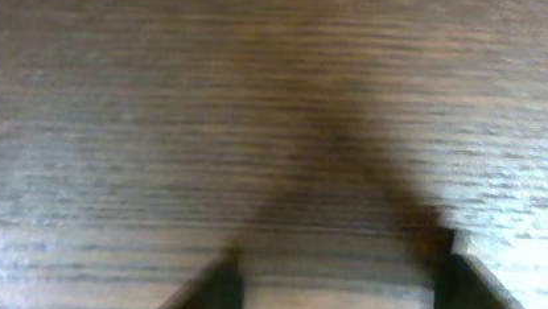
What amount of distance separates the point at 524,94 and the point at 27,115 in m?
0.099

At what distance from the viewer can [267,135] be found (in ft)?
0.286

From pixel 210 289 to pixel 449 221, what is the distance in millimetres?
53

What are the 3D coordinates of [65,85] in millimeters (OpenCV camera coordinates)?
(-40, -14, 86)

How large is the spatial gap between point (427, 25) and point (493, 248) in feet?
0.176

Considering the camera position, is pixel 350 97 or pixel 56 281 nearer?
pixel 350 97

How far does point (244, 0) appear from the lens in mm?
77

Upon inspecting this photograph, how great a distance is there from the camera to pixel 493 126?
0.083 meters

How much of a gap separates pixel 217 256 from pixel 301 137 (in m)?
0.034

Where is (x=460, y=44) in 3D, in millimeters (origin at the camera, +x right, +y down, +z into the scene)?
(35, -21, 77)

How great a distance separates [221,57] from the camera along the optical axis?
0.082 meters

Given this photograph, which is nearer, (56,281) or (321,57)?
(321,57)

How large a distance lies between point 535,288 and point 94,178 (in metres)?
0.103

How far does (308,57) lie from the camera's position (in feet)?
0.264

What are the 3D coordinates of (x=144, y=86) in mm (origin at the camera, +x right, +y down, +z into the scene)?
(-25, -13, 85)

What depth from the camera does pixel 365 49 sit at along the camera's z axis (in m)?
0.079

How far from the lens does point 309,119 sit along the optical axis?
8.5cm

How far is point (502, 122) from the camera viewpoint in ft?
0.272

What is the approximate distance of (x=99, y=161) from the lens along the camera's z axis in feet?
0.301
